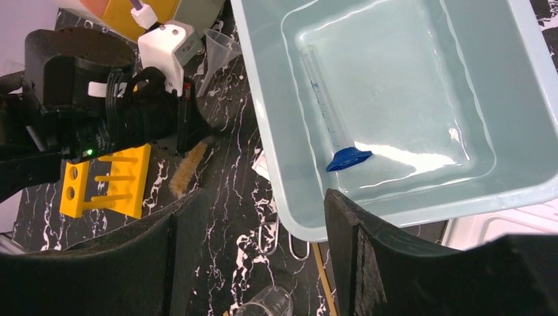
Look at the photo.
**Question:** Work out how far the gripper fingertips are from the teal bin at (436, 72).
(A) 3.1 cm
(B) 13.8 cm
(C) 29.4 cm
(D) 6.5 cm
**Answer:** C

